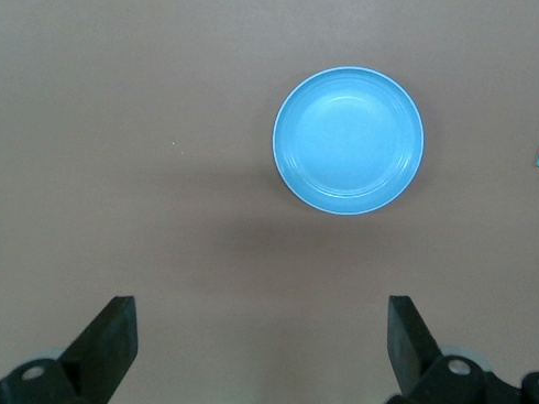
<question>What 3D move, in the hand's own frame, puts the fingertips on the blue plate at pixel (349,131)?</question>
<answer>8.9 centimeters right / 4.3 centimeters up / 41.7 centimeters forward</answer>
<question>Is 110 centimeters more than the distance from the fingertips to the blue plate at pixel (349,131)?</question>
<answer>yes</answer>
